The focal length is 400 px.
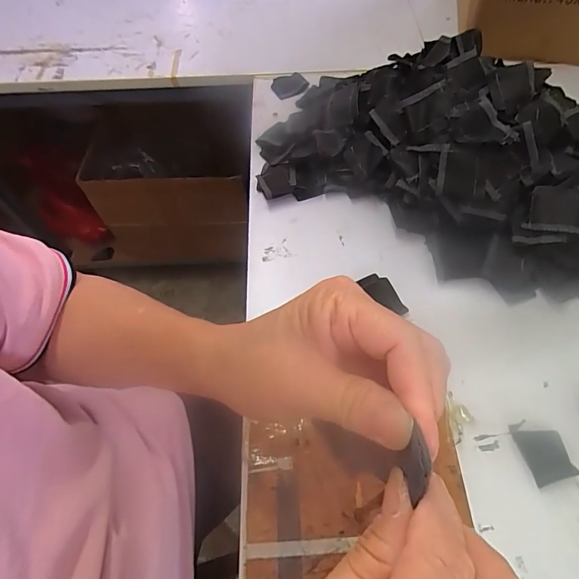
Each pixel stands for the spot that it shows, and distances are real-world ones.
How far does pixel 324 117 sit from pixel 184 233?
675mm

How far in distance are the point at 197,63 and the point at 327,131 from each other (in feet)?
1.085

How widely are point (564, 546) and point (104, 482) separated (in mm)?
350

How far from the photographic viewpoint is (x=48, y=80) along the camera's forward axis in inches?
26.39

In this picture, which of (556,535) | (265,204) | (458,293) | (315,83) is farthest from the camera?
(315,83)

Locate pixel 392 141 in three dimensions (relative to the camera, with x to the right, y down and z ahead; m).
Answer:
(0.122, -0.175, 0.440)

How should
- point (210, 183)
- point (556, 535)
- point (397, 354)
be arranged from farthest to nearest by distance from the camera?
point (210, 183) > point (556, 535) > point (397, 354)

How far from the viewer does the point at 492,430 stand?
0.363 meters

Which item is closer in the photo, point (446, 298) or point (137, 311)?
point (137, 311)

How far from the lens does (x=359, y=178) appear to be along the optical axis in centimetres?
47.8

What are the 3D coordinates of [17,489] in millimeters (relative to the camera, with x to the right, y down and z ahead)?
(-143, 104, 235)

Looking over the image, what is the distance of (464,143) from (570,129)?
14.5cm

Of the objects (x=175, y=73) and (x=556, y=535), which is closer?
(x=556, y=535)

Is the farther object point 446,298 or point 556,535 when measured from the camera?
point 446,298

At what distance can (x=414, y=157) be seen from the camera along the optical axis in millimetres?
424

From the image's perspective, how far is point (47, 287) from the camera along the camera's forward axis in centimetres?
27.6

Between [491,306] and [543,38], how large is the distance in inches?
19.60

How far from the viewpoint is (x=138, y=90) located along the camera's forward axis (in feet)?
2.252

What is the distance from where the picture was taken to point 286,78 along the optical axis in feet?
2.057

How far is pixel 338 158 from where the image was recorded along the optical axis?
19.13 inches

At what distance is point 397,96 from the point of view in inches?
17.15

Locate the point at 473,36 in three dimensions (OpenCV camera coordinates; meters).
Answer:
(0.221, -0.303, 0.431)

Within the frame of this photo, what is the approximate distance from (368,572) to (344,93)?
51.0 cm
